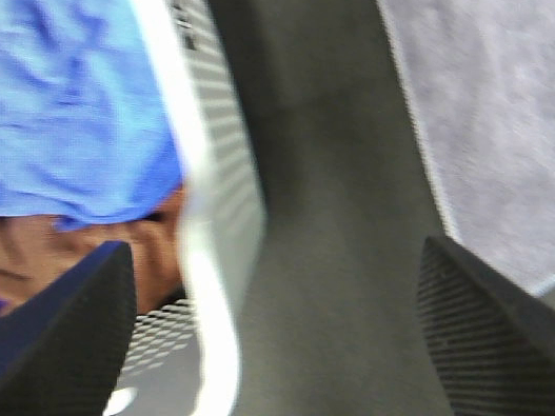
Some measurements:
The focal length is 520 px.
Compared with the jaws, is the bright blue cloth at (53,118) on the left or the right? left
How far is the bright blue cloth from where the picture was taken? 30.6 cm
